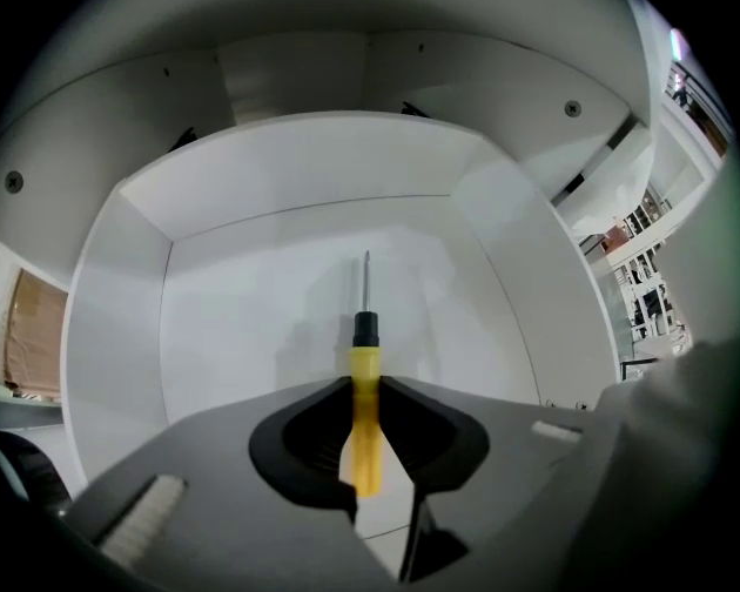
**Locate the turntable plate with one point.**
not in this picture

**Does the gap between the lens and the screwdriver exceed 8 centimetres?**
yes

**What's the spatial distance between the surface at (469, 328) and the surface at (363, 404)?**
about 9.6 centimetres

